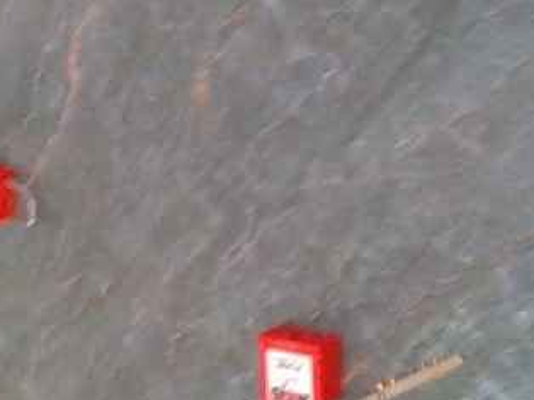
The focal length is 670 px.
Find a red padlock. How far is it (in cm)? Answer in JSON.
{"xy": [300, 370], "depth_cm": 32.3}
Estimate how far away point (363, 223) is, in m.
0.31
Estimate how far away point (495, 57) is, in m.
0.26
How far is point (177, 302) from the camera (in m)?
0.40
